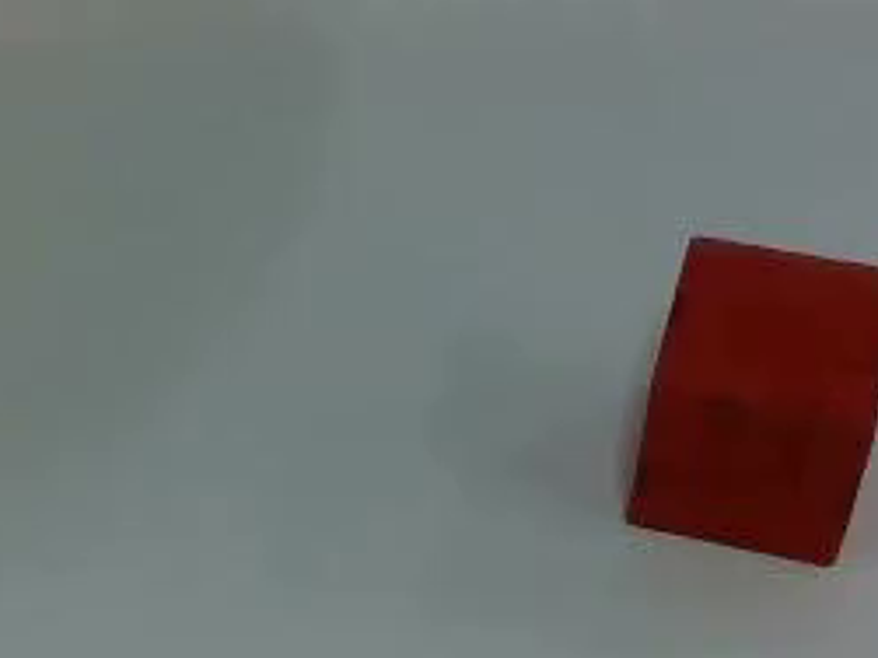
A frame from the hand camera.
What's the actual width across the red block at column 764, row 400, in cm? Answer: About 4.7 cm.
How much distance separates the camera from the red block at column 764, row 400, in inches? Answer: About 18.2 in.
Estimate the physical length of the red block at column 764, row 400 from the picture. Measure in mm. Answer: About 68 mm.
